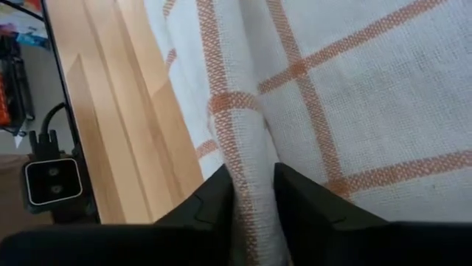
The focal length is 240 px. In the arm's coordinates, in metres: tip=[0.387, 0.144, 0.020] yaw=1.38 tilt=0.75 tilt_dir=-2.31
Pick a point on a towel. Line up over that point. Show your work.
Towel: at (247, 140)
Going straight down, the gripper lands at: (279, 169)
Error right in the picture: about 0.006 m, after correcting for the viewing angle (in raw pixels, the point is left of the landing spot)
Error up in the picture: about 0.015 m
Picture right, in the arm's axes = (cos(yaw), sin(yaw)) = (cos(1.38), sin(1.38)) = (0.190, 0.982)
Picture up, in the arm's axes = (-sin(yaw), cos(yaw)) = (-0.982, 0.190)
Move = error right * picture right + error up * picture up = 0.006 * (0.190, 0.982) + 0.015 * (-0.982, 0.190) = (-0.014, 0.009) m
New position = tip + move = (0.387, 0.144) + (-0.014, 0.009) = (0.373, 0.153) m
Distance to move = sqrt((-0.014)^2 + 0.009^2) = 0.017 m
Lined up to begin with (within 0.02 m)? 0.017 < 0.02, so yes
